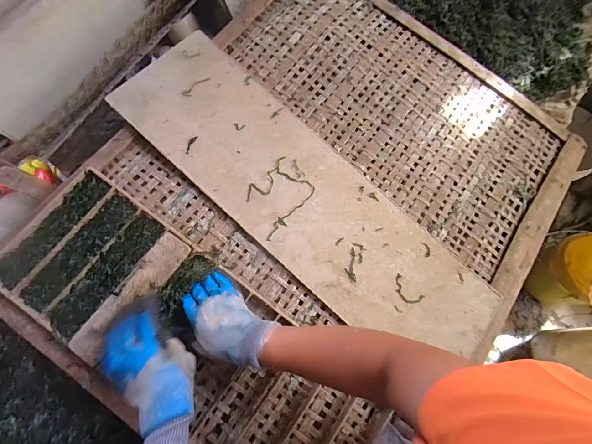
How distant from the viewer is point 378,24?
0.638 m

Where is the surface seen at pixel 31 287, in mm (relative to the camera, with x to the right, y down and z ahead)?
(-423, 105, 451)

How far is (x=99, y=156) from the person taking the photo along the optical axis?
0.528 m

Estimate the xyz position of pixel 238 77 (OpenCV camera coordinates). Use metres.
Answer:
(-0.117, -0.292, 0.569)

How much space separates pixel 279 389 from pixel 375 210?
357 mm

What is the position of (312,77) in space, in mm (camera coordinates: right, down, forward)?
(36, -308, 601)

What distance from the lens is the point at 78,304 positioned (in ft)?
1.472

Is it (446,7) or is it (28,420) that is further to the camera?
(446,7)

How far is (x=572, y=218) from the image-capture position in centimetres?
115.2

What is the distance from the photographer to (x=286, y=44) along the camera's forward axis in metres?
0.607

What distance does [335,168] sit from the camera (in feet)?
1.806

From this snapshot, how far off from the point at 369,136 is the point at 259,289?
385mm

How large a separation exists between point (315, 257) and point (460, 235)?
30.5cm

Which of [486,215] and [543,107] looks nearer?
[486,215]

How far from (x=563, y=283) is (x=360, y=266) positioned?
1.067m

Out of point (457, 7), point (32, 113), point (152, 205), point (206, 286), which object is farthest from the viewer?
point (457, 7)

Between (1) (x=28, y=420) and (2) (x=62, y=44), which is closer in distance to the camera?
(1) (x=28, y=420)

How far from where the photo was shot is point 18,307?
0.441 meters

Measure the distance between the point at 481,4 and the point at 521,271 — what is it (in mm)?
658

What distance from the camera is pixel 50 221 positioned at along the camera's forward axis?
0.475m

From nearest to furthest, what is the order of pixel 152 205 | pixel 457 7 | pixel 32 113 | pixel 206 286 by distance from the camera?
pixel 206 286, pixel 152 205, pixel 32 113, pixel 457 7

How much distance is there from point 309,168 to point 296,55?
0.262 m

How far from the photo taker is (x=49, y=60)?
549 mm
